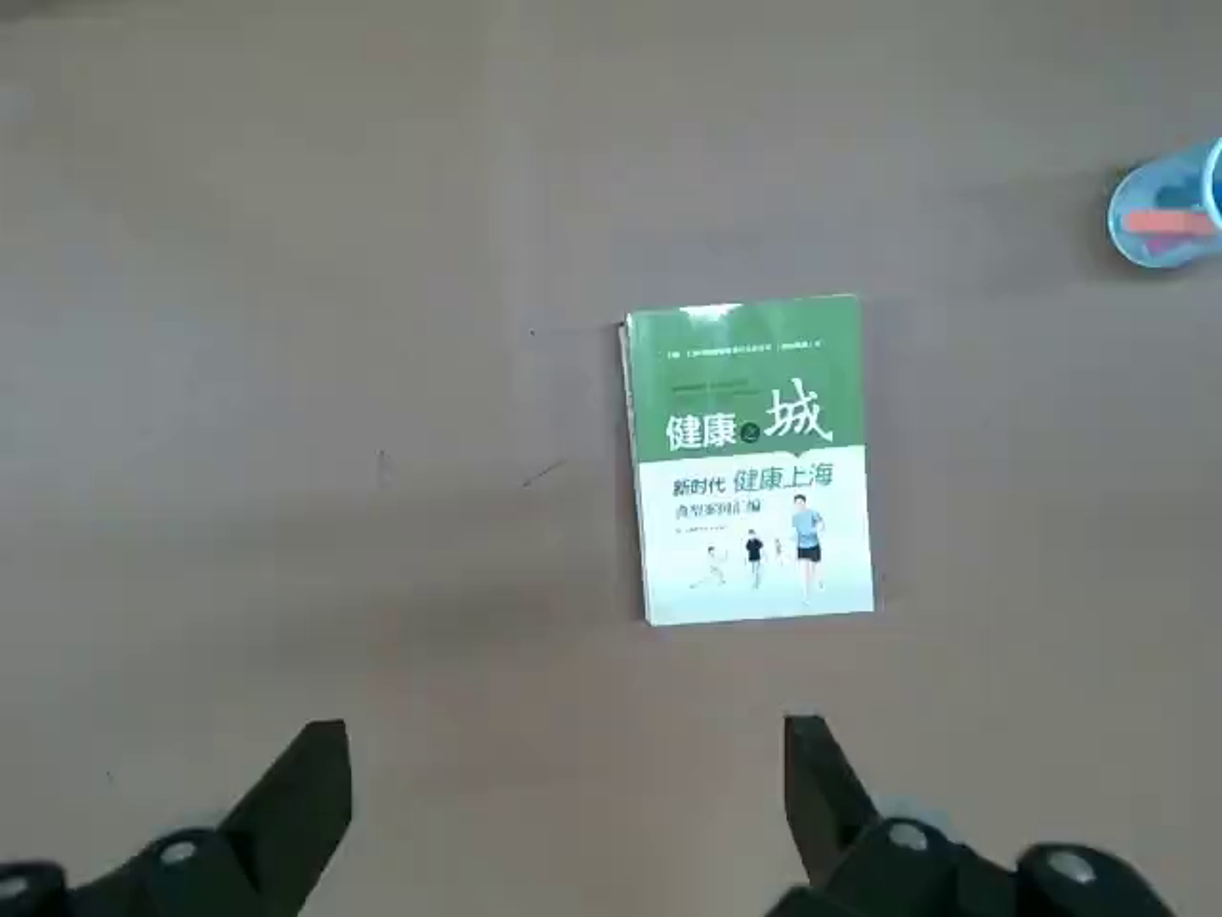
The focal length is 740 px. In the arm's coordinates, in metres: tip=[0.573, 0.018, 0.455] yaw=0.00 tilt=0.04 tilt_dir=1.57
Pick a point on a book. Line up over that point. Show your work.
Book: pixel (745, 392)
Going straight down, the gripper lands at: (605, 489)
Gap right in the picture ≈ 0.106 m
Gap up in the picture ≈ 0.076 m
Picture right, in the arm's axes = (cos(yaw), sin(yaw)) = (cos(0.00), sin(0.00)) = (1.000, 0.000)
Picture up, in the arm's axes = (-sin(yaw), cos(yaw)) = (0.000, 1.000)
Move = gap right × picture right + gap up × picture up = 0.106 × (1.000, 0.000) + 0.076 × (0.000, 1.000) = (0.106, 0.076) m
New position = tip + move = (0.573, 0.018) + (0.106, 0.076) = (0.679, 0.094) m
Length of the move = √(0.106² + 0.076²) = 0.130 m
Lined up before moving (within 0.02 m)? 0.130 ≥ 0.02, so no
